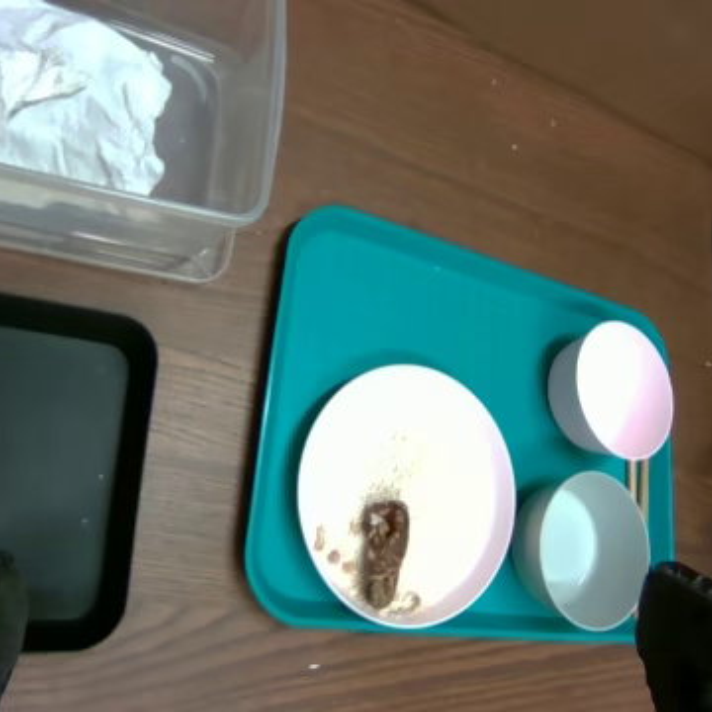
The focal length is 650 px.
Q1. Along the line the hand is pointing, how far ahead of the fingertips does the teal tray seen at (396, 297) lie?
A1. 416 millimetres

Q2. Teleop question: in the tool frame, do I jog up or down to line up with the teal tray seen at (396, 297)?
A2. Down

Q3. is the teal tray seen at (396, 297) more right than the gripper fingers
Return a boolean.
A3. True

